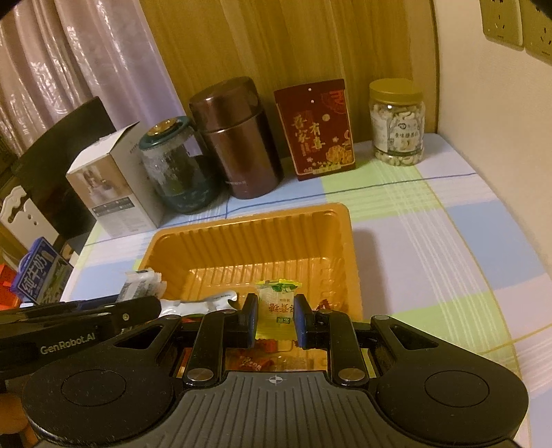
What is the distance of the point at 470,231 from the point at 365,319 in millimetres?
201

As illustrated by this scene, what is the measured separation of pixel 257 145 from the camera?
39.4 centimetres

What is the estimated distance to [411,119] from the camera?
1.122 ft

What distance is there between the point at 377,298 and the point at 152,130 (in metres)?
0.43

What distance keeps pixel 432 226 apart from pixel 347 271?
17.6 cm

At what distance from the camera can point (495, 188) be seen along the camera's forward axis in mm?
312

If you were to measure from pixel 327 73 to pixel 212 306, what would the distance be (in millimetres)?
418

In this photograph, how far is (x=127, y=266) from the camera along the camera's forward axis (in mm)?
413

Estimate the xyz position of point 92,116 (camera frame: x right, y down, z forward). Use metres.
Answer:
(-0.609, -0.401, 0.617)

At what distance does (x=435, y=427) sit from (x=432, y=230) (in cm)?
33.0

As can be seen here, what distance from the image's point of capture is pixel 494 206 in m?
0.30

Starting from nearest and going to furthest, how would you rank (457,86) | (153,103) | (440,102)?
(457,86) → (440,102) → (153,103)

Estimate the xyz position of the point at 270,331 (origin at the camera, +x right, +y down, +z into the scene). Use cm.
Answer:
(-0.4, 5.1, 13.4)

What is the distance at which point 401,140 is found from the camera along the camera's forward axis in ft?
1.22

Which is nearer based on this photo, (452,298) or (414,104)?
(452,298)

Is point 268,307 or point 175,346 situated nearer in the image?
point 175,346

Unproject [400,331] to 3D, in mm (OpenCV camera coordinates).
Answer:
(42, 32, 78)

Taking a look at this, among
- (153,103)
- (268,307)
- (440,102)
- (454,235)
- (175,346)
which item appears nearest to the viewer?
(175,346)

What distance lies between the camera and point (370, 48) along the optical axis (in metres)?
0.34

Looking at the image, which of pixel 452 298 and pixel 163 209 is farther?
pixel 163 209

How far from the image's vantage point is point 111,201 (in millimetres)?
403

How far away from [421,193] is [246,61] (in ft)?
1.19

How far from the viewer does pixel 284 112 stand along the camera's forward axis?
1.147 feet
